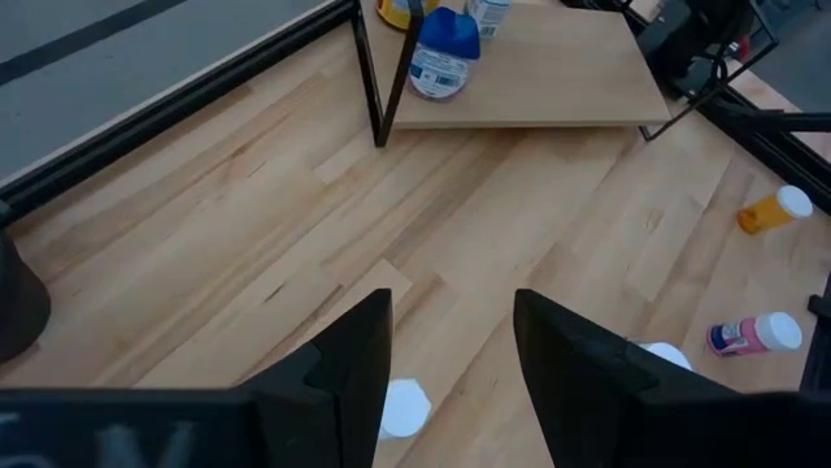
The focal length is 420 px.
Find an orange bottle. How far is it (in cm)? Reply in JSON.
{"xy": [773, 209], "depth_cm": 54.2}
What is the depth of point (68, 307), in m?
0.34
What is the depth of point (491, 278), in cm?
45.3
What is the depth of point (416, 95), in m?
0.46
